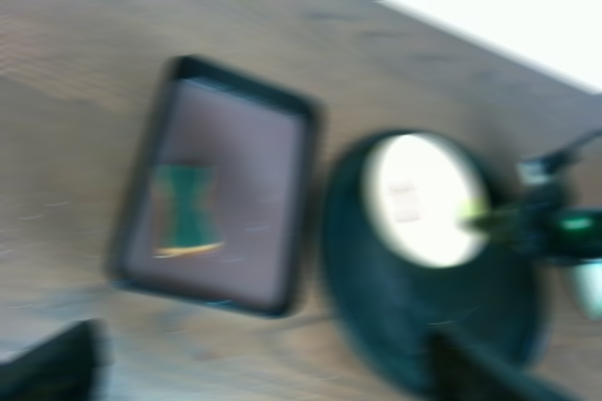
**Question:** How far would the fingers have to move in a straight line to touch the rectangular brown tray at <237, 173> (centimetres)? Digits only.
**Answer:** 35.3

